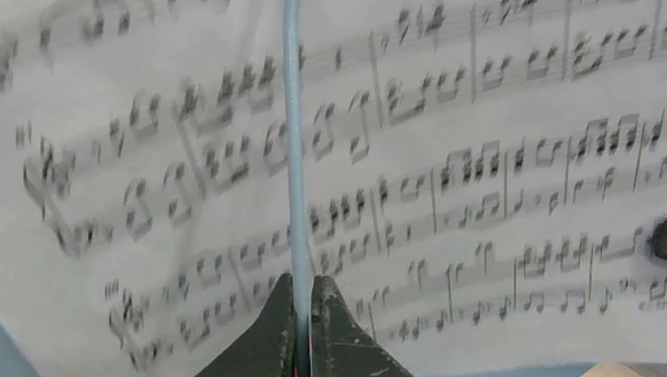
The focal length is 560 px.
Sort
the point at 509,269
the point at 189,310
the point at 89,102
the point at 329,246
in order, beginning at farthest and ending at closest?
the point at 509,269 > the point at 329,246 > the point at 189,310 > the point at 89,102

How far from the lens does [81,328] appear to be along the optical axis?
0.425ft

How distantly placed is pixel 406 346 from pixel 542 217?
0.195 ft

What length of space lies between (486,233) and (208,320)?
0.290 ft

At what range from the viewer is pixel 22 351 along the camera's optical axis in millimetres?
124

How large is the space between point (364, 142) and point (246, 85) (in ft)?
0.13

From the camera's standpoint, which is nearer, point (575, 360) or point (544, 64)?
point (544, 64)

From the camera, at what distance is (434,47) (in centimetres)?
14.8

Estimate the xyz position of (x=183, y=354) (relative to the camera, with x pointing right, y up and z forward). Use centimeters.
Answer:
(-3.9, -4.4, 14.4)

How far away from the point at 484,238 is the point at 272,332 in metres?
0.10

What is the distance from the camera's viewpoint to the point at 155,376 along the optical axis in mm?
141

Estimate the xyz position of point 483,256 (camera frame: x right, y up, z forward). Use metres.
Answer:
(0.047, -0.022, 0.179)

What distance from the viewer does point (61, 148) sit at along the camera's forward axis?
11.4cm

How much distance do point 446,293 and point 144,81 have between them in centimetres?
11.4

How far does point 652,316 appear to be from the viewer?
7.40 inches

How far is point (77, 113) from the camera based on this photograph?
0.11m

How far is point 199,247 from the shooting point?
0.455 feet

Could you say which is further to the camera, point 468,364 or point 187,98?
point 468,364

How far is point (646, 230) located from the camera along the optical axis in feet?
0.59

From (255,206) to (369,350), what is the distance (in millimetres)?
59

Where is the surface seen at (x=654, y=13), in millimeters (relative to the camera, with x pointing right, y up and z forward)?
(86, 47, 156)

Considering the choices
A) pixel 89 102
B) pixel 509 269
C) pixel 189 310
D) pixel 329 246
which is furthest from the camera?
pixel 509 269

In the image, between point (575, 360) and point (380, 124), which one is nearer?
point (380, 124)
